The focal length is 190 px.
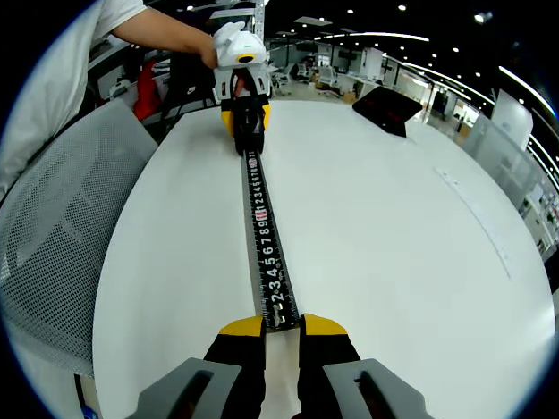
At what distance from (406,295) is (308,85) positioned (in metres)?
5.419

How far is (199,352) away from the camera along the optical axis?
102 mm

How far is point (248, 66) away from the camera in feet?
0.829

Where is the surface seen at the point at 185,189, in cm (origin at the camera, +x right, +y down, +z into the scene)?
(-12.3, -2.7, 22.6)

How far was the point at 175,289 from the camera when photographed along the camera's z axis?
136 mm

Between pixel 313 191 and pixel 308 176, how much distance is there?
3.1cm

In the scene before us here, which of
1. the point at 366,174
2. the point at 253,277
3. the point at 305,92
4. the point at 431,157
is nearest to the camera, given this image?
the point at 253,277

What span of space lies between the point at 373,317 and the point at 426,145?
53.9cm

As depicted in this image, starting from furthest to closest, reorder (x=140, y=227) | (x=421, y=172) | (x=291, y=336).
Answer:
(x=421, y=172) → (x=140, y=227) → (x=291, y=336)

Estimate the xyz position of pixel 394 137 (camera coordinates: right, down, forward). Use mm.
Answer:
(297, -194, 401)

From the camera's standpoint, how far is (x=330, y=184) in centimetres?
24.0

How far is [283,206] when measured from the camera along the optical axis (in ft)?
0.681

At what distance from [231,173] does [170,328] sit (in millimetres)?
200

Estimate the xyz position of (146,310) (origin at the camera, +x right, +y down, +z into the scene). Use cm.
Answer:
(-11.8, 8.6, 11.7)

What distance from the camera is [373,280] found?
0.484 ft

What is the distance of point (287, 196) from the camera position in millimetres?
221

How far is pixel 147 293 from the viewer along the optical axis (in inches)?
5.06

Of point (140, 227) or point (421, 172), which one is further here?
point (421, 172)

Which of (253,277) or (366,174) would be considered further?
(366,174)

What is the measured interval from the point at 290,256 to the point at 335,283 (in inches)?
1.85

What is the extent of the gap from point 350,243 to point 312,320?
0.335 feet

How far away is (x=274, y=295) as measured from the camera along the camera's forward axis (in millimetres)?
122

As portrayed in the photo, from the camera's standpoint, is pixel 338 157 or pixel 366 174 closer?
pixel 366 174
